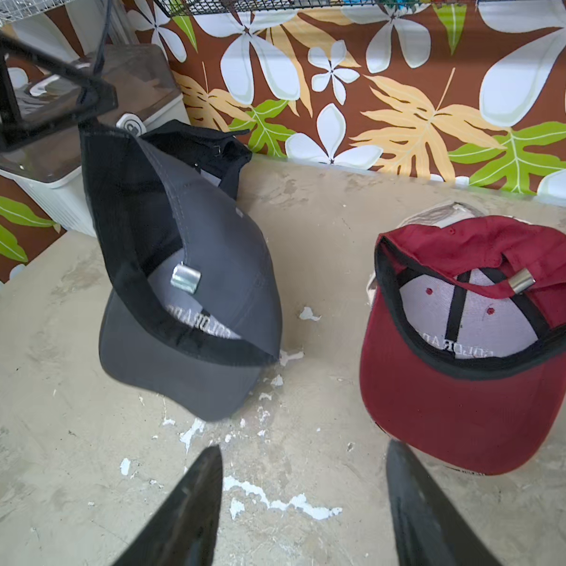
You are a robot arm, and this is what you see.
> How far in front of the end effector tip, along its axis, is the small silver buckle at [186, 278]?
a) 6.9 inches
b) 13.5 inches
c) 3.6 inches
a) 6.9 inches
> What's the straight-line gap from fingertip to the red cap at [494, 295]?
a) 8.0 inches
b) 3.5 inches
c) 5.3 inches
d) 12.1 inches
d) 12.1 inches
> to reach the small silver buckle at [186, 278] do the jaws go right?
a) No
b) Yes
a) No
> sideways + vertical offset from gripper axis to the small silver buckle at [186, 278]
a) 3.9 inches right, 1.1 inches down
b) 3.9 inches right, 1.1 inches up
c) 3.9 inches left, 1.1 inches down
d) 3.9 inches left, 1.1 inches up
c) 3.9 inches left, 1.1 inches down
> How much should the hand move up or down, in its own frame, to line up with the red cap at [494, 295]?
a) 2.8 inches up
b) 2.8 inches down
b) 2.8 inches down
